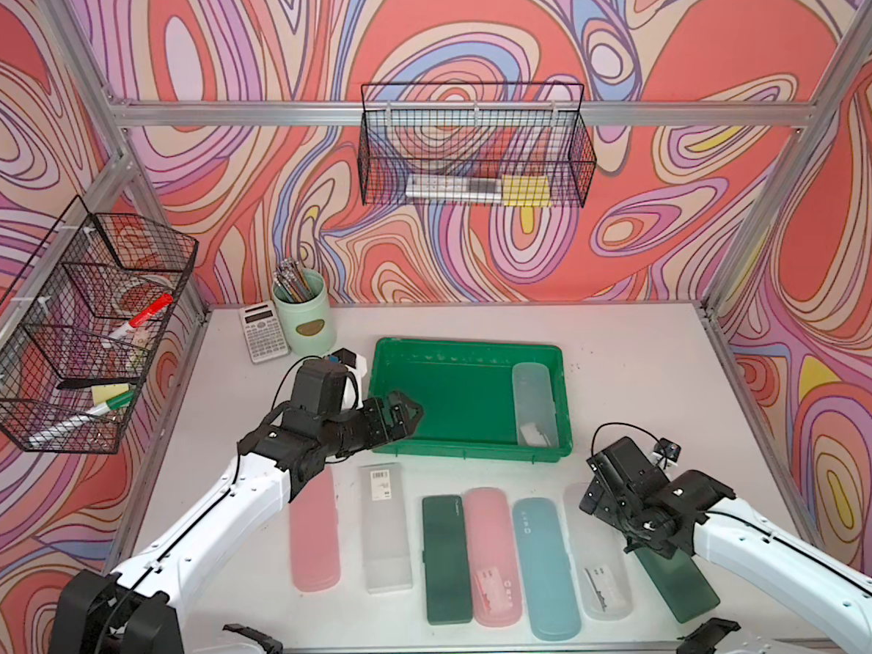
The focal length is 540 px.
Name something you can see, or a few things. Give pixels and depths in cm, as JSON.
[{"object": "teal pencil case", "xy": [550, 596], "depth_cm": 82.2}, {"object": "green plastic storage tray", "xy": [463, 388], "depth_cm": 110.2}, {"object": "white calculator", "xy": [264, 336], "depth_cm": 115.5}, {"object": "clear box in back basket", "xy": [423, 188], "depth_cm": 83.3}, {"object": "pencils in cup", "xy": [288, 277], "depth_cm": 104.3}, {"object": "green pen holder cup", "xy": [299, 297], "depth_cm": 106.7}]
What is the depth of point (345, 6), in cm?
82.0
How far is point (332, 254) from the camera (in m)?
1.162
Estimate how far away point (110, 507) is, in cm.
94.3
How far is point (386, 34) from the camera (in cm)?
84.5
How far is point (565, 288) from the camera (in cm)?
124.6
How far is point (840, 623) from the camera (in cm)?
45.1
